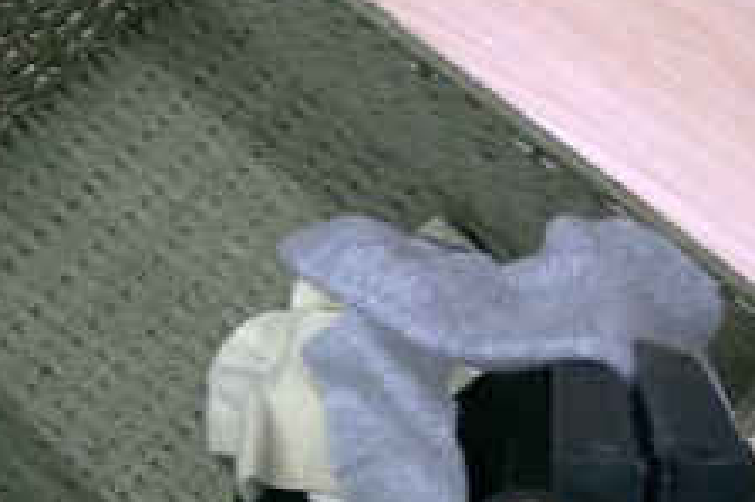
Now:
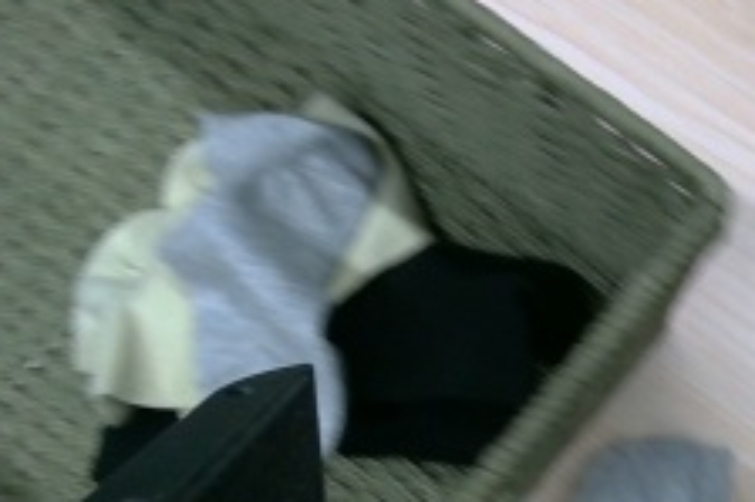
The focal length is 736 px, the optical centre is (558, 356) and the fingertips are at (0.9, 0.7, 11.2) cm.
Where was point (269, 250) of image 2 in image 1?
[404, 360]
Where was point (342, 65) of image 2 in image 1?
[449, 189]
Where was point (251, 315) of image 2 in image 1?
[383, 413]
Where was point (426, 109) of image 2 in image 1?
[531, 236]
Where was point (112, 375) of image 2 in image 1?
[254, 459]
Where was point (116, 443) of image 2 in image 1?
out of view
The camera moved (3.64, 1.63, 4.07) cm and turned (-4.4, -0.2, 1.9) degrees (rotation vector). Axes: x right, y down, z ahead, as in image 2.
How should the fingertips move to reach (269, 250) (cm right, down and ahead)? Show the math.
Match in image 1: (404, 360)
Lens distortion: small
Without the rotation = (404, 360) rotated by (4.4, 0.2, -1.9) degrees = (406, 308)
Disparity in x = 406 − 269 = 137 px
Pixels from centre = 406 − 558 = -152 px
Depth = (focal length × move right − pixels from centre × move ahead) / disparity = (736 × 3.64 − (-152) × 4.07) / 137 = (2679.04 − (-618.64)) / 137 = 3297.68 / 137 = 24.1 cm
Right of the camera = (x − centre x) × depth / focal length = (269 − 558) × 24.1 / 736 = -9.5 cm
Down from the camera = (y − centre y) × depth / focal length = (250 − 356) × 24.1 / 736 = -3.5 cm
Offset = (right, down, depth) − fingertips = (-9.5, -3.5, 24.1) − (0.9, 0.7, 11.2) = (-10.4, -4.2, 12.9) cm
Between the fingers? no
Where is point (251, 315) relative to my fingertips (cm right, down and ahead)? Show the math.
Match in image 1: (383, 413)
Lens distortion: small
Without the rotation = (383, 413) rotated by (4.4, 0.2, -1.9) degrees = (387, 362)
Disparity in x = 387 − 251 = 136 px
Pixels from centre = 387 − 558 = -171 px
Depth = (focal length × move right − pixels from centre × move ahead) / disparity = (736 × 3.64 − (-171) × 4.07) / 136 = (2679.04 − (-695.97)) / 136 = 3375.01 / 136 = 24.8 cm
Right of the camera = (x − centre x) × depth / focal length = (251 − 558) × 24.8 / 736 = -10.3 cm
Down from the camera = (y − centre y) × depth / focal length = (315 − 356) × 24.8 / 736 = -1.4 cm
Offset = (right, down, depth) − fingertips = (-10.3, -1.4, 24.8) − (0.9, 0.7, 11.2) = (-11.2, -2.1, 13.6) cm
Between the fingers? no
